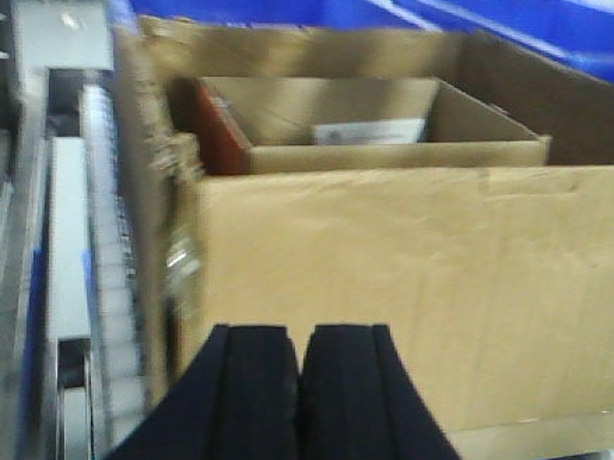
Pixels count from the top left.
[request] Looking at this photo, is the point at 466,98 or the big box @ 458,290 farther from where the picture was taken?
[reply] The point at 466,98.
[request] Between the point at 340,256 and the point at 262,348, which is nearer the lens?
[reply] The point at 262,348.
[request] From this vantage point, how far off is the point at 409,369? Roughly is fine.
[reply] About 37 cm.
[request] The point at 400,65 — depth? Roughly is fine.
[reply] About 60 cm.
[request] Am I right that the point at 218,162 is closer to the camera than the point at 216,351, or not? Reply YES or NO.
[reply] NO.
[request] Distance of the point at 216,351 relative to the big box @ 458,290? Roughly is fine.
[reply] About 27 cm.
